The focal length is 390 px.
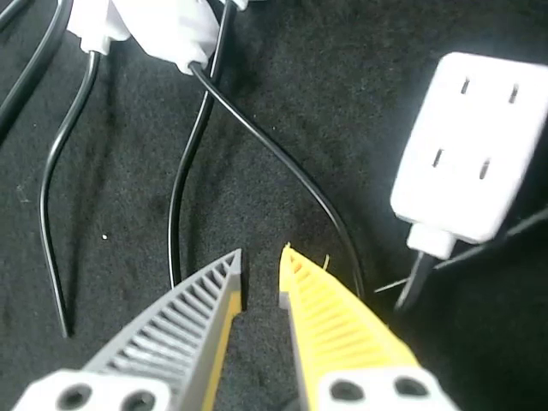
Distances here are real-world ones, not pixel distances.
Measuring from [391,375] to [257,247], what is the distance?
83mm

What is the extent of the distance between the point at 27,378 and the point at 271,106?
0.18m

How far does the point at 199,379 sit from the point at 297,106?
0.325ft

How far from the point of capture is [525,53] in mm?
121

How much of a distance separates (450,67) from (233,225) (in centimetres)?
9.2

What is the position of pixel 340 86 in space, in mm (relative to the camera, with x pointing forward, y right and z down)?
(140, 27, -41)

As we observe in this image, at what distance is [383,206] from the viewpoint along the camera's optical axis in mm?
135

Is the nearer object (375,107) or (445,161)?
(445,161)

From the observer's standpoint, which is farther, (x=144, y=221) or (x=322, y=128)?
(x=144, y=221)

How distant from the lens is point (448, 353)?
12.9 cm

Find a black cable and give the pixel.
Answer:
(267, 140)

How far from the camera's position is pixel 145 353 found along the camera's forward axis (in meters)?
0.09

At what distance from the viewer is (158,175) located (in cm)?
16.5

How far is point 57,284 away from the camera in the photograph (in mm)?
180

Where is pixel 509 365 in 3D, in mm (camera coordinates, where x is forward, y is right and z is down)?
(123, 77, 52)

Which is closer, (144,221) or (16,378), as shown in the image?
(144,221)

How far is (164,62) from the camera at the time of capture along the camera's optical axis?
164 millimetres

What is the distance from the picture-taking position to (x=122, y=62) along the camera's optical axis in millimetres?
171
